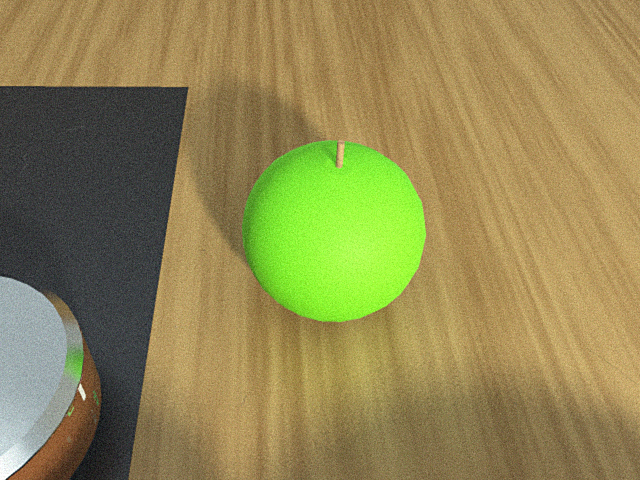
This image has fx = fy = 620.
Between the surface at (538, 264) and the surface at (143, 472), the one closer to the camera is the surface at (143, 472).
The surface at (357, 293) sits 20.9 cm from the camera.
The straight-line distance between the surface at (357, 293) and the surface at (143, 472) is 9.1 cm.
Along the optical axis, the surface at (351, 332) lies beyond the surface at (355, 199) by 3.8 cm.
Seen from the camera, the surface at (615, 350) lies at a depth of 24.1 cm.
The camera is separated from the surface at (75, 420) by 18.7 cm.
